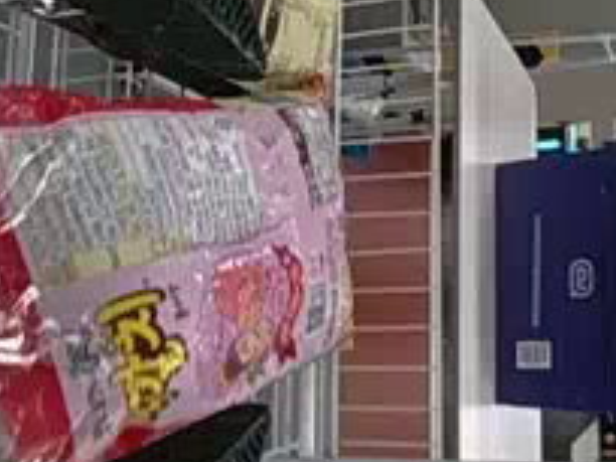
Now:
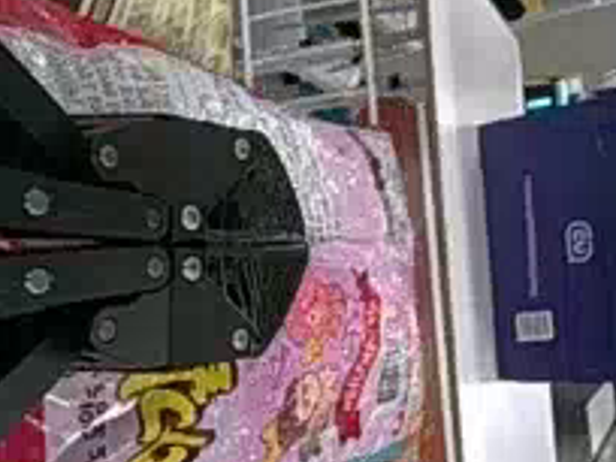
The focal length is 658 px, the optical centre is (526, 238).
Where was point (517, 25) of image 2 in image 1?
[535, 72]
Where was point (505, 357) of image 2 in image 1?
[504, 382]
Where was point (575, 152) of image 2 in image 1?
[583, 196]
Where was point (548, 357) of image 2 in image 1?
[543, 385]
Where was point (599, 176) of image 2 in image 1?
[604, 220]
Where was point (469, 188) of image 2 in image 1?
[483, 222]
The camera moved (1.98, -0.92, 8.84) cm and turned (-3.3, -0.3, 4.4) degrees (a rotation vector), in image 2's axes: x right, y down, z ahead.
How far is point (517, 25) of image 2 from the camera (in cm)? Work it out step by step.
Same point in image 1: (535, 72)
Lens distortion: small
Without the rotation = (535, 72) rotated by (3.3, 0.3, -4.4) degrees = (524, 31)
Disparity in x = 524 - 517 = 7 px, too small to triangulate
Depth by eye ≈ 223.2 cm
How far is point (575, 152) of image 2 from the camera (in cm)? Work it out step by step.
Same point in image 1: (583, 196)
Lens distortion: small
Without the rotation = (583, 196) rotated by (3.3, 0.3, -4.4) degrees = (582, 153)
Disparity in x = 582 - 575 = 7 px, too small to triangulate
Depth by eye ≈ 120.2 cm
